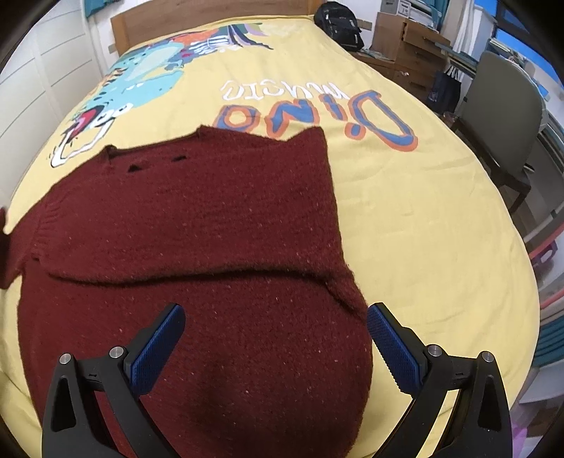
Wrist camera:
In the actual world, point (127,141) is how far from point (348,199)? Estimated: 38.7 centimeters.
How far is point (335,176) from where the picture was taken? I'd say 24.8 centimeters.
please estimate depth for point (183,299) Somewhere near 17.4 centimeters.
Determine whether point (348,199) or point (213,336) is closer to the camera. Pretty sure it's point (213,336).
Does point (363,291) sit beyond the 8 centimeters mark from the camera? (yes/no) yes
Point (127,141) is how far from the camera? Somewhere near 29.8 centimeters.
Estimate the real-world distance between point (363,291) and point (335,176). roughly 13.9 centimeters
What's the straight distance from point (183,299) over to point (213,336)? The distance is about 4.3 centimeters.
